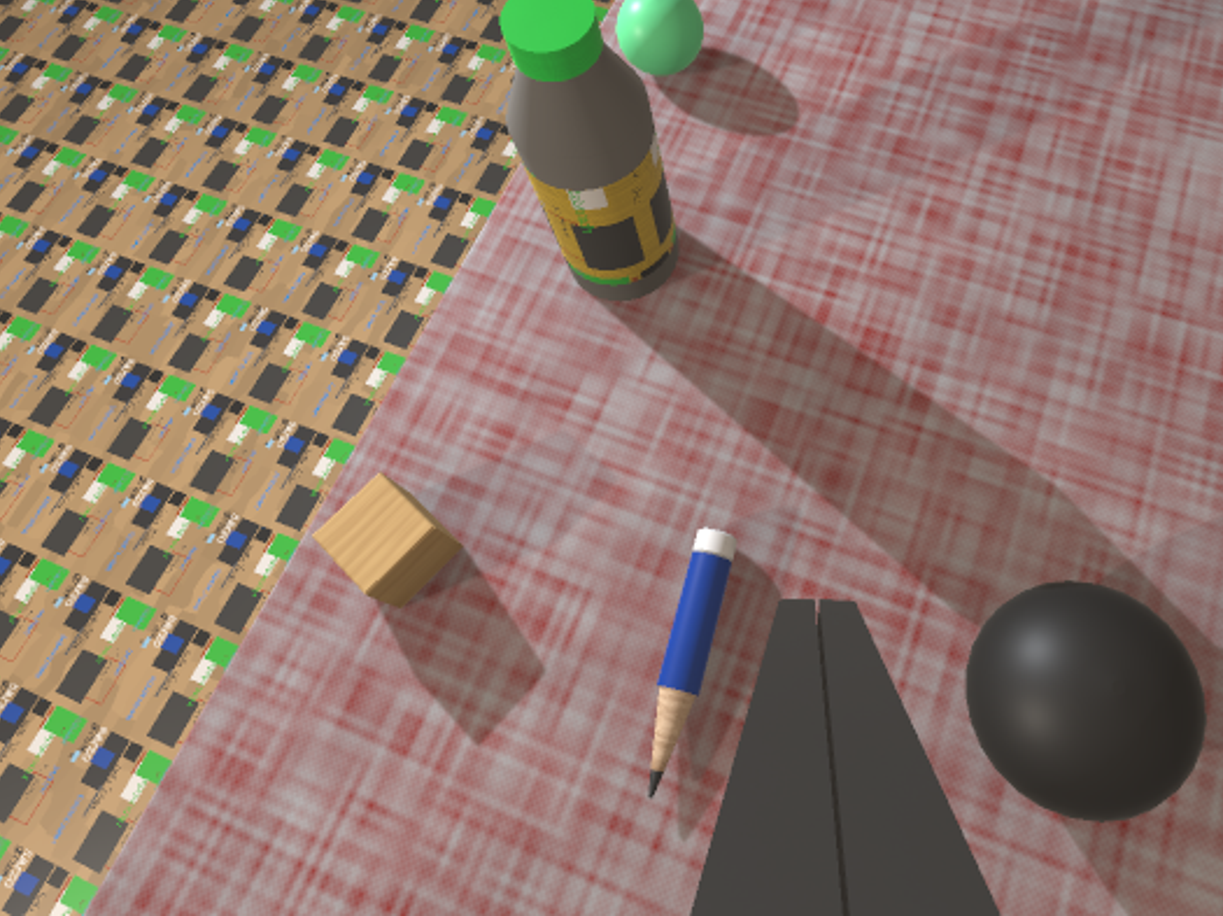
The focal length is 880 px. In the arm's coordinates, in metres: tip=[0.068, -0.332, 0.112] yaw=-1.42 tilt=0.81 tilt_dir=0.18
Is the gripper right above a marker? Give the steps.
Marker: pixel (690, 642)
Where the gripper would land if it went straight down: (802, 681)
Offset right in the picture ≈ -0.040 m
Offset up in the picture ≈ 0.011 m
Picture right, in the arm's axes = (cos(yaw), sin(yaw)) = (cos(-1.42), sin(-1.42)) = (0.150, -0.989)
Picture up, in the arm's axes = (-sin(yaw), cos(yaw)) = (0.989, 0.150)
Move = offset right * picture right + offset up * picture up = -0.040 * (0.150, -0.989) + 0.011 * (0.989, 0.150) = (0.005, 0.041) m
Goal = tip + move = (0.068, -0.332) + (0.005, 0.041) = (0.073, -0.291) m
Length of the move = sqrt(0.005^2 + 0.041^2) = 0.041 m
Lined up (within 0.02 m)? 0.041 >= 0.02, so no
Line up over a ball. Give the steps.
Ball: pixel (1086, 700)
Where the gripper would land if it went straight down: (802, 681)
Offset right in the picture ≈ 0.081 m
Offset up in the picture ≈ -0.009 m
Picture right, in the arm's axes = (cos(yaw), sin(yaw)) = (cos(-1.42), sin(-1.42)) = (0.150, -0.989)
Picture up, in the arm's axes = (-sin(yaw), cos(yaw)) = (0.989, 0.150)
Move = offset right * picture right + offset up * picture up = 0.081 * (0.150, -0.989) + (-0.009) * (0.989, 0.150) = (0.003, -0.081) m
Goal = tip + move = (0.068, -0.332) + (0.003, -0.081) = (0.071, -0.413) m
Length of the move = sqrt(0.003^2 + (-0.081)^2) = 0.081 m
Already lined up (within 0.02 m)? 0.081 >= 0.02, so no
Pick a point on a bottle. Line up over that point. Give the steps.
Bottle: pixel (588, 143)
Where the gripper would land if it went straight down: (802, 681)
Offset right in the picture ≈ -0.074 m
Offset up in the picture ≈ 0.162 m
Picture right, in the arm's axes = (cos(yaw), sin(yaw)) = (cos(-1.42), sin(-1.42)) = (0.150, -0.989)
Picture up, in the arm's axes = (-sin(yaw), cos(yaw)) = (0.989, 0.150)
Move = offset right * picture right + offset up * picture up = -0.074 * (0.150, -0.989) + 0.162 * (0.989, 0.150) = (0.149, 0.097) m
Goal = tip + move = (0.068, -0.332) + (0.149, 0.097) = (0.217, -0.235) m
Length of the move = sqrt(0.149^2 + 0.097^2) = 0.178 m
Already lined up (within 0.02 m)? 0.178 >= 0.02, so no
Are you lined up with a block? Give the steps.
Block: pixel (387, 541)
Where the gripper would land if it went straight down: (802, 681)
Offset right in the picture ≈ -0.150 m
Offset up in the picture ≈ 0.042 m
Picture right, in the arm's axes = (cos(yaw), sin(yaw)) = (cos(-1.42), sin(-1.42)) = (0.150, -0.989)
Picture up, in the arm's axes = (-sin(yaw), cos(yaw)) = (0.989, 0.150)
Move = offset right * picture right + offset up * picture up = -0.150 * (0.150, -0.989) + 0.042 * (0.989, 0.150) = (0.019, 0.155) m
Goal = tip + move = (0.068, -0.332) + (0.019, 0.155) = (0.087, -0.177) m
Length of the move = sqrt(0.019^2 + 0.155^2) = 0.156 m
Lined up (within 0.02 m)? 0.156 >= 0.02, so no
